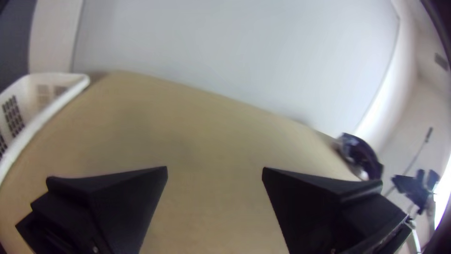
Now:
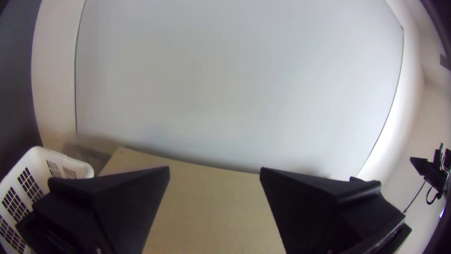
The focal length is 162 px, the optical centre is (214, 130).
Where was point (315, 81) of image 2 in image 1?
[333, 53]
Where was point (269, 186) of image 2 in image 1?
on the gripper
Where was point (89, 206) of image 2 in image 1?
on the gripper
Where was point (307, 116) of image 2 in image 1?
[327, 85]
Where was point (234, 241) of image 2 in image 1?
hidden
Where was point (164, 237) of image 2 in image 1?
[193, 162]
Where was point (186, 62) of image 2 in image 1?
[219, 23]
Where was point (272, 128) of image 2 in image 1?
[296, 92]
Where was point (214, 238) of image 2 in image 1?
[251, 171]
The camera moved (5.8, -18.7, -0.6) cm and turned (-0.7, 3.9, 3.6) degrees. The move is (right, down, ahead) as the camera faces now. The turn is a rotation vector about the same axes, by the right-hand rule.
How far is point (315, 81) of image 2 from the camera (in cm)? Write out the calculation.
Same point in image 1: (333, 53)
Lens distortion: too large to triangulate
Depth by eye ≈ 56.3 cm
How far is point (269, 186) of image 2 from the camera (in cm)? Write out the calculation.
Same point in image 1: it moves with the camera, so can't triangulate
Depth by eye ≈ 9.3 cm
